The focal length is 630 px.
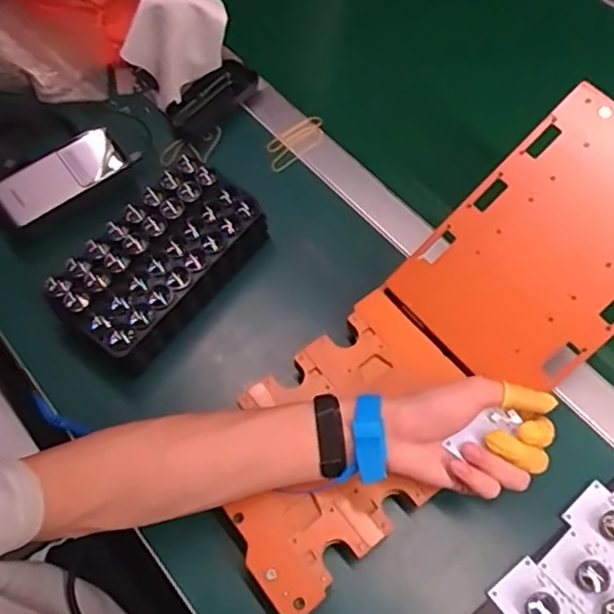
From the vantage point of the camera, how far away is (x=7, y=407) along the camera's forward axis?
30.38 inches

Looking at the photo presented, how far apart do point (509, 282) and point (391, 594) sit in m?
0.26

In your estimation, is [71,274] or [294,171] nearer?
[71,274]

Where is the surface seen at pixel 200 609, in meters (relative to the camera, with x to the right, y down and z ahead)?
(-0.079, 0.225, 0.468)

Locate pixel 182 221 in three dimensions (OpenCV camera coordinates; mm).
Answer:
(-114, -79, 577)

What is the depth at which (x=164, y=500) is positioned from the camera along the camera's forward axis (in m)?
0.44

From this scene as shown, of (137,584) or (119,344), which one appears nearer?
(119,344)

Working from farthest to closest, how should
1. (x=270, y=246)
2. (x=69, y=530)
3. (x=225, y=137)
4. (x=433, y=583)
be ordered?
(x=225, y=137)
(x=270, y=246)
(x=433, y=583)
(x=69, y=530)

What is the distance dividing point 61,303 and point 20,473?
0.529 ft

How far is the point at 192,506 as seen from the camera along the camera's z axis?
1.476 feet

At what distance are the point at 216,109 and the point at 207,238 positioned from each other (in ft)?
0.66

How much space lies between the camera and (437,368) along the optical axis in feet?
1.74

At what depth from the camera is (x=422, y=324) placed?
1.764 feet

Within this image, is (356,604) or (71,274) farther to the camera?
(71,274)

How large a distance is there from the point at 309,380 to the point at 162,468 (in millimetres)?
150

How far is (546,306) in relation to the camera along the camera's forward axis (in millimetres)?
502

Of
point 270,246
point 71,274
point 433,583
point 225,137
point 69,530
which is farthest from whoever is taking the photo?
point 225,137

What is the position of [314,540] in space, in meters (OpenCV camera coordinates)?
(0.005, 0.177, 0.476)

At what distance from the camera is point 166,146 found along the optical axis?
0.67 m

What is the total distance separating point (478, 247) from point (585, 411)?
0.561 feet

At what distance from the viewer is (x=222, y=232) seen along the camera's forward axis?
57.7cm

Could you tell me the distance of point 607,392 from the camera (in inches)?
21.49

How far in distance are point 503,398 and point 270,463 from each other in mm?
175
